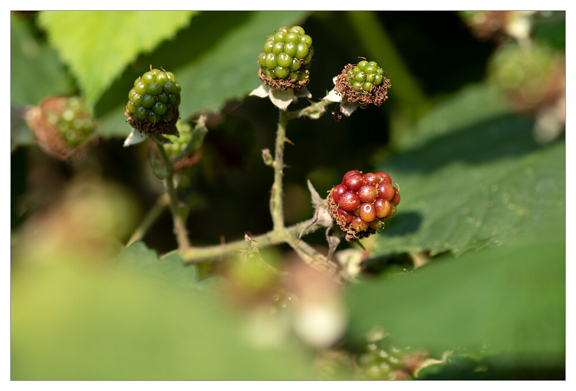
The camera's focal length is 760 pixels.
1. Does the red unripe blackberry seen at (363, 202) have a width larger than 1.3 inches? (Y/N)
N
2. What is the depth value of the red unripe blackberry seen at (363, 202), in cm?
16.2 centimeters
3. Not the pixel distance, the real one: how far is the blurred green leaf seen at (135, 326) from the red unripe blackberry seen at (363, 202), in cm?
6.9 centimeters
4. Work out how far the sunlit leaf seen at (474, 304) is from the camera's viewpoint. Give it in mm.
121 millimeters
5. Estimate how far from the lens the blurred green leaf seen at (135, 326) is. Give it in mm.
106 millimeters
